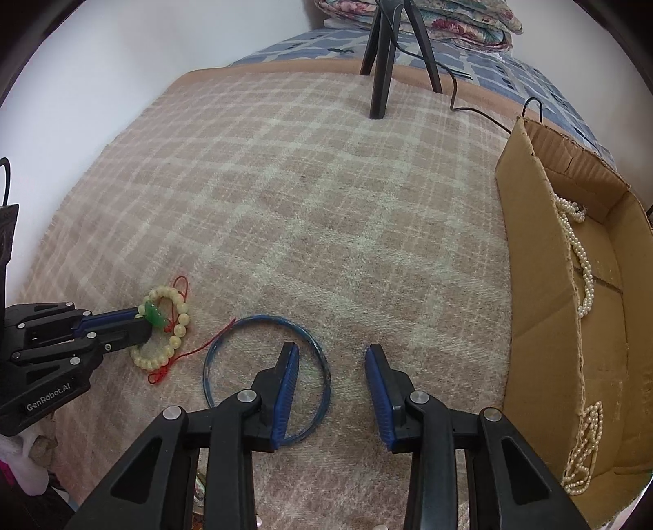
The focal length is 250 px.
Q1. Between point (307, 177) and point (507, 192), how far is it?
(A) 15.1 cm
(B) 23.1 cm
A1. A

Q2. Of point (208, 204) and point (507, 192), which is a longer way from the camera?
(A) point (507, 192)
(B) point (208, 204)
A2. B

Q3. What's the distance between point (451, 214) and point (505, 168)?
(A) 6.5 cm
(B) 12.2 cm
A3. A

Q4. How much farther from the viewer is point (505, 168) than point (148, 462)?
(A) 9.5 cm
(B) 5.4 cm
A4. A

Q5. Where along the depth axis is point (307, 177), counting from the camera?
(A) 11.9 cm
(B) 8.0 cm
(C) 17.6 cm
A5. C

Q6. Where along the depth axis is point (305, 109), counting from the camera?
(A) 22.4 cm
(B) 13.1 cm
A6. A

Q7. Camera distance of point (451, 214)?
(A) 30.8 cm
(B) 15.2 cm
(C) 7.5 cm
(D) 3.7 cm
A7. B

